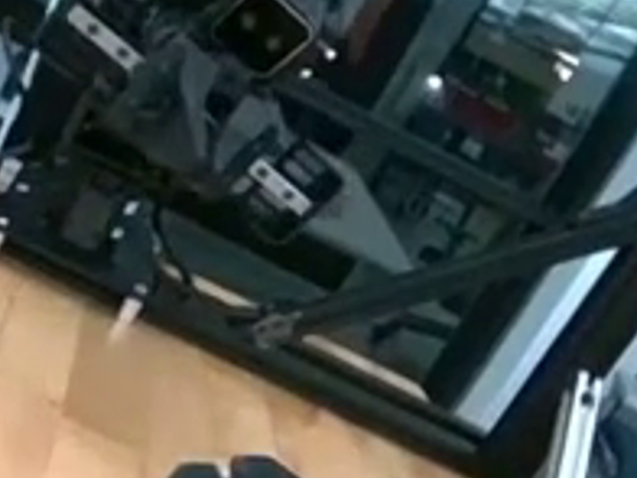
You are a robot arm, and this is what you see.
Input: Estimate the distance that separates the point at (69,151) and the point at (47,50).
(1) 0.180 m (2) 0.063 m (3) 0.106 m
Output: (1)
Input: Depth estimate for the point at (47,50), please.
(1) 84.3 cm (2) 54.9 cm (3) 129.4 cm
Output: (2)
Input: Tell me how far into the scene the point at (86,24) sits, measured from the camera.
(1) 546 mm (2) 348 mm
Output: (1)
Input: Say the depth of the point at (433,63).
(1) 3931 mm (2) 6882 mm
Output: (1)
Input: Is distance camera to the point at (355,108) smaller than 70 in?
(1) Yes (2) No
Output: (2)
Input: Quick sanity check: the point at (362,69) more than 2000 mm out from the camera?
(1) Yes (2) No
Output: (1)
